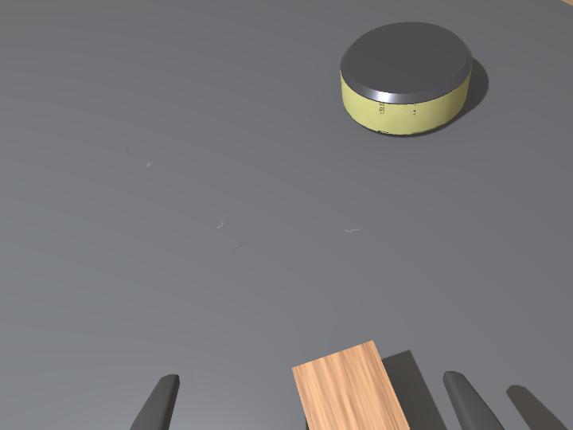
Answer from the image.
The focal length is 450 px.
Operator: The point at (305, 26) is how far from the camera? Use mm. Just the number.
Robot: 394
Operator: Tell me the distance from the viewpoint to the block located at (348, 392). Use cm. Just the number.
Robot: 17.5
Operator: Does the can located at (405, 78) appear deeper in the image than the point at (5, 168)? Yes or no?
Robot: no
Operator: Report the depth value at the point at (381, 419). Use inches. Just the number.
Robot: 6.6
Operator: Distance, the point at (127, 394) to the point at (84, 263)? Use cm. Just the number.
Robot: 9.3
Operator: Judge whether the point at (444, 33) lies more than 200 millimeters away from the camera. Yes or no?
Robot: yes
